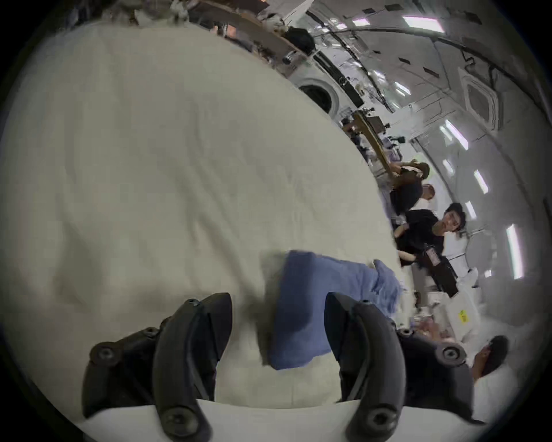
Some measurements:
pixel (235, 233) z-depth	5in
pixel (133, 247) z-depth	3in
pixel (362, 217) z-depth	15in
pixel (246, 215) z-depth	5in
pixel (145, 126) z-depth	4in
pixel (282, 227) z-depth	6in
